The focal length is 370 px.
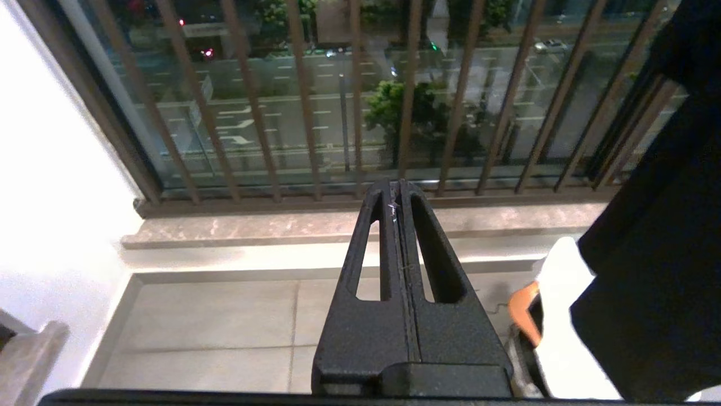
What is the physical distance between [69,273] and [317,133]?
0.79 metres

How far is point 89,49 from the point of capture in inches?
34.18

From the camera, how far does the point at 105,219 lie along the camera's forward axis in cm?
107.9

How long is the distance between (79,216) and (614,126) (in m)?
1.56

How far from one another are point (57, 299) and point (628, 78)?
162.5 cm

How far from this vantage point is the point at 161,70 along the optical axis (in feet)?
2.87

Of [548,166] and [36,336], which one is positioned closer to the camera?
[36,336]

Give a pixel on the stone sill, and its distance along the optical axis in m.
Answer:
[338, 225], 1.162 m

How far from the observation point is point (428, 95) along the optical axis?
0.94m

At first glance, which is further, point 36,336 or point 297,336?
point 297,336

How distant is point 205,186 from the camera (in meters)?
1.15

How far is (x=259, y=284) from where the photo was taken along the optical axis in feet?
4.35

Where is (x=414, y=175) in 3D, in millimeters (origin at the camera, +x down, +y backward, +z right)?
(-92, -1153, 162)

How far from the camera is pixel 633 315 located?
551mm

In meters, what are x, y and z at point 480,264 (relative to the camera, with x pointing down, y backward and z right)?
(0.210, -1.287, 0.411)

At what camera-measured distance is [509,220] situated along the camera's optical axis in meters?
1.20

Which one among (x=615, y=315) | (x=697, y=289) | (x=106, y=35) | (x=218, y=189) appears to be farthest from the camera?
(x=218, y=189)

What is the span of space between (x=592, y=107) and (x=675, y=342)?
2.369 feet
